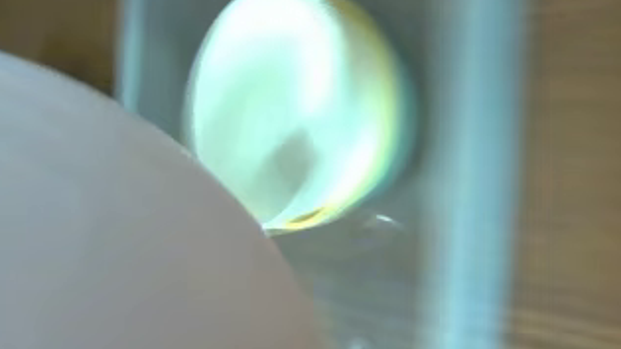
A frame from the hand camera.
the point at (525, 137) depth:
31.0 cm
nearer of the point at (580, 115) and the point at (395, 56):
The point at (580, 115)
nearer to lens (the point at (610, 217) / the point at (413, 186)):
The point at (610, 217)
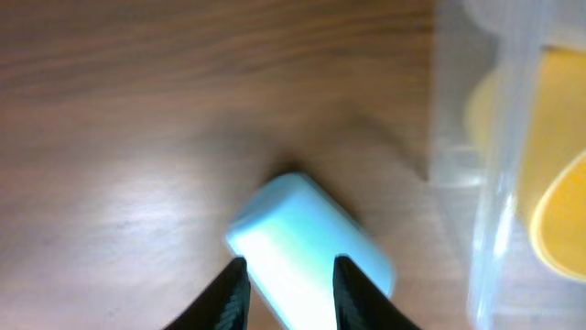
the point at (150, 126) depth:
20.0 cm
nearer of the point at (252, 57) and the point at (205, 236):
The point at (252, 57)
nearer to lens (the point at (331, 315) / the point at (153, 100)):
The point at (331, 315)
